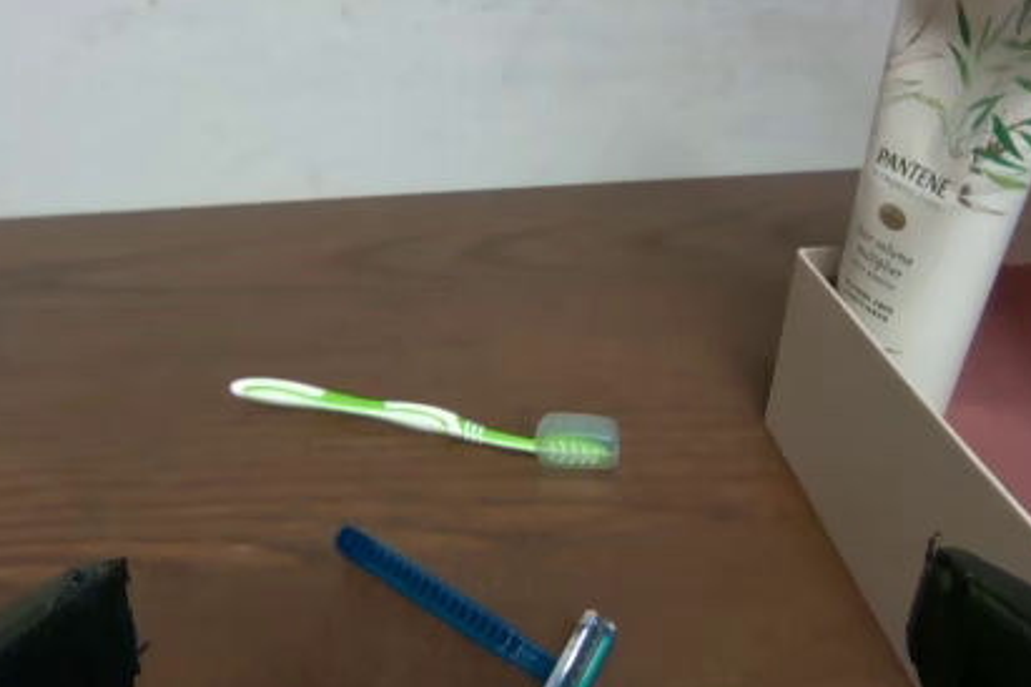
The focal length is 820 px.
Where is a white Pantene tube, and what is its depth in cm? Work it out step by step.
Location: (999, 6)
Edges: (871, 131), (1025, 192)
Apparent span = √((1025 - 871)² + (192 - 131)²) = 166 px
Actual span ≈ 5.3 cm
Depth = focal length × actual span / apparent span = 820 × 5.3 / 166 = 26.2 cm
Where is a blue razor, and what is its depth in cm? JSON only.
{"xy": [565, 670], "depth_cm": 25.9}
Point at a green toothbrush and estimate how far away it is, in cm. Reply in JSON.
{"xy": [578, 440], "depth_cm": 35.6}
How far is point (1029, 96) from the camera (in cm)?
24.0
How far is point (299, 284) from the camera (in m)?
0.498
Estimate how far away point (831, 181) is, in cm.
63.0
